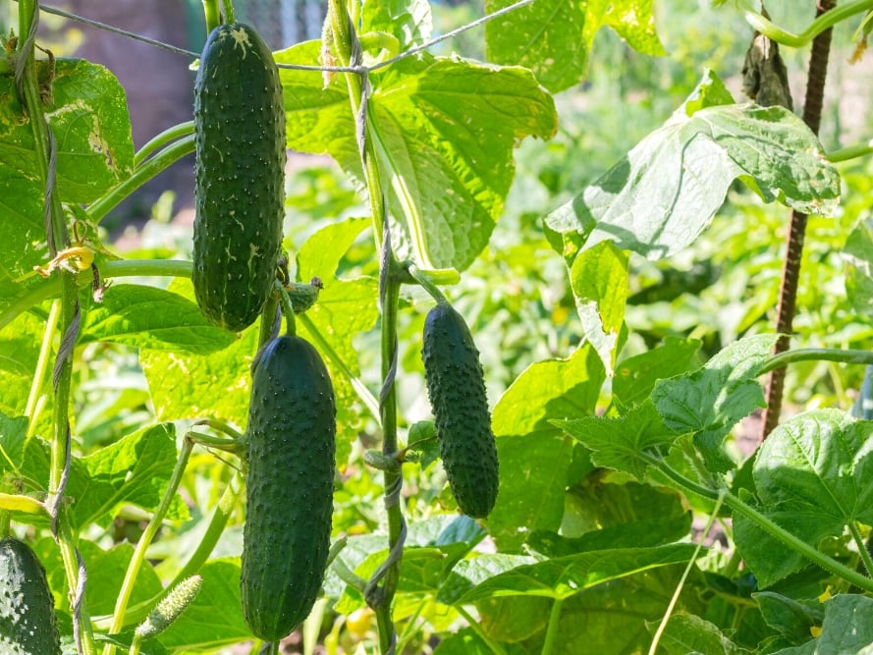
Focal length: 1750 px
How much distance separates the camera from the dark green cucumber @ (x=237, y=177) (mm)? 690
Let me check the distance from point (x=455, y=245) to the dark green cucumber @ (x=237, y=177). Answer in mm. 407
So which is further, point (x=205, y=402) or point (x=71, y=121)? point (x=205, y=402)
